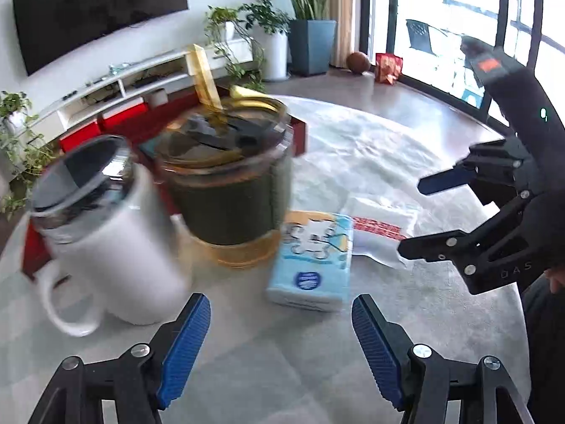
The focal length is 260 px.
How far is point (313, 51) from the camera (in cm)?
176.6
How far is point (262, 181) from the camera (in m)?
0.134
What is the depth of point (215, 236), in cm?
15.3
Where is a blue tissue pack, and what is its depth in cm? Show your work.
Pixel: (312, 259)
Endpoints: (277, 254), (350, 265)
Size in the image = sqrt((350 - 277)^2 + (265 - 254)^2) = 74 px
Physical size: about 5.2 cm
Depth = focal length * physical size / size in the image = 260 * 5.2 / 74 = 18.3 cm
